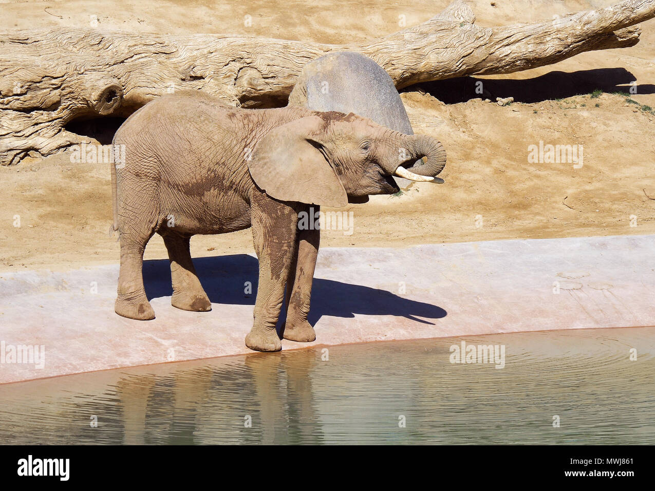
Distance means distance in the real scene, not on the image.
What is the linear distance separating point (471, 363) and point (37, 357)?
189 inches

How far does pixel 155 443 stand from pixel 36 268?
212 inches

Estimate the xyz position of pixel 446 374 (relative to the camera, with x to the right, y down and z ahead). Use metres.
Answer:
(1.30, 1.40, 8.89)

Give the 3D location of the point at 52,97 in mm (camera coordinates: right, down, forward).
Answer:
(-6253, -3372, 18549)

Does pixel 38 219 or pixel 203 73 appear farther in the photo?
pixel 203 73

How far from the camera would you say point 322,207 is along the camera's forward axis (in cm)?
1853

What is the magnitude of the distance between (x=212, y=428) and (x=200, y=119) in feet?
13.0

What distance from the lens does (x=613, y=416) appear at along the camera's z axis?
749 centimetres

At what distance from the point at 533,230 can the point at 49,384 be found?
38.8 feet

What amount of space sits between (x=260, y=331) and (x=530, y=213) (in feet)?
35.6

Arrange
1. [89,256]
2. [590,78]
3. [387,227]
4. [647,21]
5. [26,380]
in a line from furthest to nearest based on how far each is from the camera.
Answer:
[647,21] > [590,78] > [387,227] > [89,256] > [26,380]

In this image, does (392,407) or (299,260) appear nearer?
(392,407)

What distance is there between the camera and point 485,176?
20.3m

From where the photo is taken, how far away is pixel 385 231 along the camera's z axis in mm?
17362

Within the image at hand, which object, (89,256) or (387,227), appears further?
(387,227)

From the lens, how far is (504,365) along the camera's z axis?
30.3 ft

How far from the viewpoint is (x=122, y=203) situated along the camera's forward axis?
9.99m

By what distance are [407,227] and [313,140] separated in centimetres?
886

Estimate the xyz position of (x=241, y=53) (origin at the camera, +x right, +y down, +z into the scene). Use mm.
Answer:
(-2101, -4671, 19855)

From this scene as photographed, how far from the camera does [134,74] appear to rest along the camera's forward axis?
1907cm

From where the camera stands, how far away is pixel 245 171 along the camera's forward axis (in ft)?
30.6
